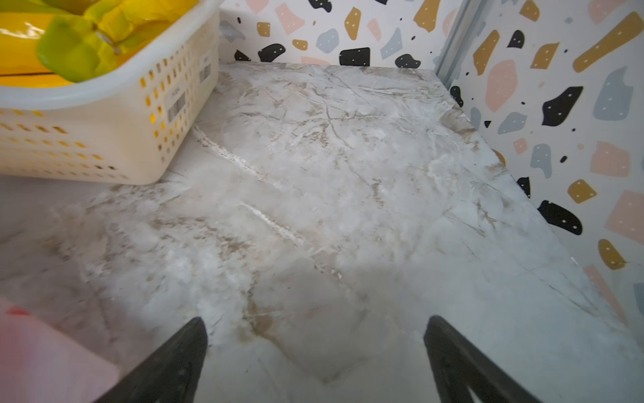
Compute the distance along the gripper's forward axis from the finger tips to the white basket @ (104, 129). I need it in centimeters.
8.6
Horizontal alignment with the white basket @ (104, 129) requires moving which way, left or right?
left
What's the along-axis gap between the gripper tips and the pink plastic bag @ (50, 370)? I need it in centimeters.
1.2
I'm trying to aim at the pink plastic bag @ (50, 370) — tell me the sideways and up/down shift. I need it in centimeters.
15.5 to the left / 5.3 down
In camera terms, does the TCP go up or down to point at the white basket @ (104, 129)?
up
